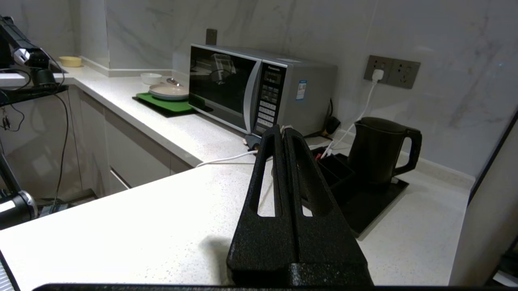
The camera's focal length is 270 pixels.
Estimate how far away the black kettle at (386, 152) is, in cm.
74.5
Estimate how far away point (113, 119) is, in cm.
120.6
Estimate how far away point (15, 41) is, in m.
1.179
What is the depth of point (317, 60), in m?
1.085
